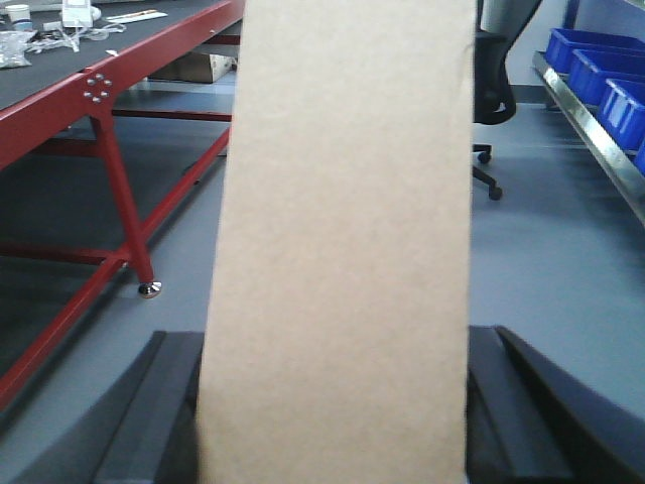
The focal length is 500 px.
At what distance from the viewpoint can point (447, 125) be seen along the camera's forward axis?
9.0 centimetres

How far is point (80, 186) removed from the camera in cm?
239.6

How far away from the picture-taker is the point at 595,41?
2510mm

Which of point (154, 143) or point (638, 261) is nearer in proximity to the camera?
point (638, 261)

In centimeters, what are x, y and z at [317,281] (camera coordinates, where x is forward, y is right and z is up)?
(8.5, -0.1, -1.0)

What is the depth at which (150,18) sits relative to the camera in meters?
1.914

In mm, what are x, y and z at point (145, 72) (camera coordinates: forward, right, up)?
(1587, -562, 484)

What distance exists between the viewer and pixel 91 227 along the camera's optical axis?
209.6 centimetres

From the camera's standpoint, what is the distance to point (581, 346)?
4.845 feet

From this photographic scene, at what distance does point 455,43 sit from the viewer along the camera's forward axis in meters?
0.093

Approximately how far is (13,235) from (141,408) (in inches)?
91.96

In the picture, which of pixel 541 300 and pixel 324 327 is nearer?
pixel 324 327

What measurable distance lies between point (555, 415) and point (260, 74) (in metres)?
0.076

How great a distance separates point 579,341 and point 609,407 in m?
1.623

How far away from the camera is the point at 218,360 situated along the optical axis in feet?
0.276

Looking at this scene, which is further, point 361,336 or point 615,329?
point 615,329

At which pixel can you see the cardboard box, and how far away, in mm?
(342,252), 86 mm

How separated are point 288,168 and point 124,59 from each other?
1592 millimetres
